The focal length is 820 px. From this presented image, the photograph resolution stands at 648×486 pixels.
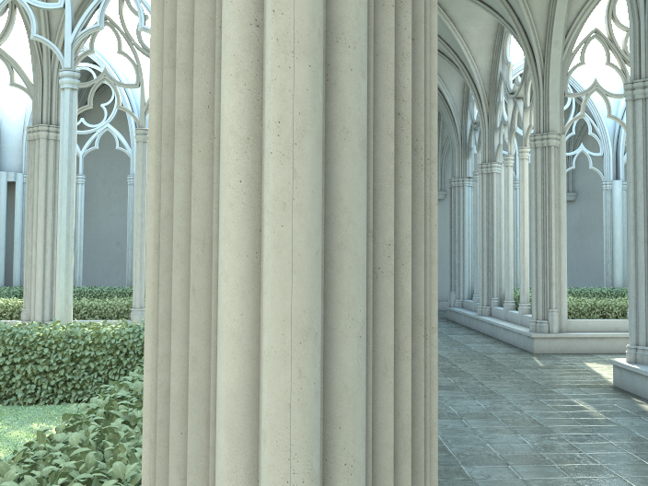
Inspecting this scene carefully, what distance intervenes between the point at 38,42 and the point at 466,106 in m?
12.1

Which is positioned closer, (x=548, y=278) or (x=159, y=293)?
(x=159, y=293)

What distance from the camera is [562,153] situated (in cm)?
1510

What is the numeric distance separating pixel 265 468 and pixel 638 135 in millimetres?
9933

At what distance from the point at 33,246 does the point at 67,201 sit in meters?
4.86

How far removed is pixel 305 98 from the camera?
170 centimetres

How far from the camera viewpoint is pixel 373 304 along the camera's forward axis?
6.18ft

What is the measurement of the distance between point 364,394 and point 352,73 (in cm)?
71

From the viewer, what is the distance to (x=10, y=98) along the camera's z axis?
78.4ft

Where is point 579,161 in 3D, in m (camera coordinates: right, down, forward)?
(8.92, -2.84, 27.99)

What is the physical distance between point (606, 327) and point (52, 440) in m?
13.2

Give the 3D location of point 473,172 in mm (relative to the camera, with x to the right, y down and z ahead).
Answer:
(3974, -1871, 21461)

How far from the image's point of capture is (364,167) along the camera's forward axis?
5.98 feet

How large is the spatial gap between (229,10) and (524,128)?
623 inches

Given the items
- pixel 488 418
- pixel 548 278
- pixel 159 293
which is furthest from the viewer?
pixel 548 278

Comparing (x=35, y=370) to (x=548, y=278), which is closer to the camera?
(x=35, y=370)

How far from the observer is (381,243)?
6.19 feet

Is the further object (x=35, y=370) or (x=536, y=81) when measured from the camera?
(x=536, y=81)

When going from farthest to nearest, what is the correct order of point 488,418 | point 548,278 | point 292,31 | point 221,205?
point 548,278 → point 488,418 → point 221,205 → point 292,31

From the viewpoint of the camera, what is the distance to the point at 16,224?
75.6 feet

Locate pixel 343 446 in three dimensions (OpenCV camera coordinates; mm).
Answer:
(43, 438, 1773)

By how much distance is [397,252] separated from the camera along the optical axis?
1.92m

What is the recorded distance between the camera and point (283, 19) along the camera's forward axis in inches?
67.0
